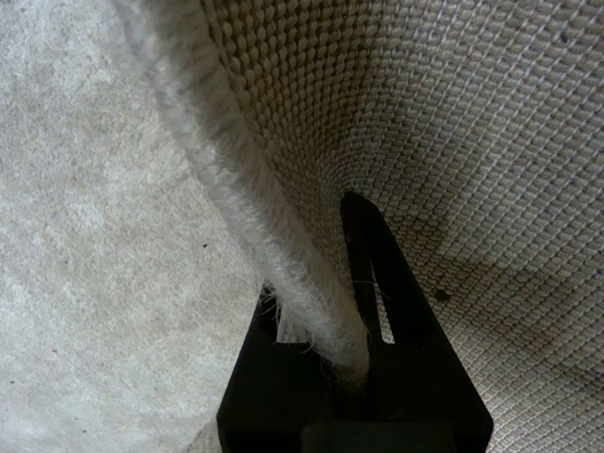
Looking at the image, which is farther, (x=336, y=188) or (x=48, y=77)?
(x=48, y=77)

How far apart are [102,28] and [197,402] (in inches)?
9.79

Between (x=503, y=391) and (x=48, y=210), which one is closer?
(x=503, y=391)

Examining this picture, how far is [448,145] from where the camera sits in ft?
0.45

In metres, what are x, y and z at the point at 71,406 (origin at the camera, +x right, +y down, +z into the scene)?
(-0.196, 0.153, 0.362)

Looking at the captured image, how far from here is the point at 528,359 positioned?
0.16 m

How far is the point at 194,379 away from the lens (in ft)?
0.97

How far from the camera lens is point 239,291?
9.48 inches

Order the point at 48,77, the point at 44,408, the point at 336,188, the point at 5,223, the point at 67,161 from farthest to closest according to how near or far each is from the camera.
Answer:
1. the point at 44,408
2. the point at 5,223
3. the point at 67,161
4. the point at 48,77
5. the point at 336,188

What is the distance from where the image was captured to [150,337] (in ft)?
0.94

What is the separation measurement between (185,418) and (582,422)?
266mm

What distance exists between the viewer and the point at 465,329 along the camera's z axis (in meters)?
0.16

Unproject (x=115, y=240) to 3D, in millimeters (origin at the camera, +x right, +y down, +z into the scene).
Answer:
(-106, 8, 246)

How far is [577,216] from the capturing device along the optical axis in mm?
131

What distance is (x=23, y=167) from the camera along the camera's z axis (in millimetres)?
232

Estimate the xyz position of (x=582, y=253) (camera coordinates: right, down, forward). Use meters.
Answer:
(0.087, 0.008, 0.135)

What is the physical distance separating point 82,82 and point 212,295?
0.13 m

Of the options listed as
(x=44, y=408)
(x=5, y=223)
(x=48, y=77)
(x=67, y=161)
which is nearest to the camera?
(x=48, y=77)

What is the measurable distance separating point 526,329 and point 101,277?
23.2 cm

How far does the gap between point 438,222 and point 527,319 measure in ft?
0.15

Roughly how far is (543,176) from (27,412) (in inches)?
17.80

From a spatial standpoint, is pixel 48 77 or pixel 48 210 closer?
pixel 48 77

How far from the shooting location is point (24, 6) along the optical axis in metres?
0.18
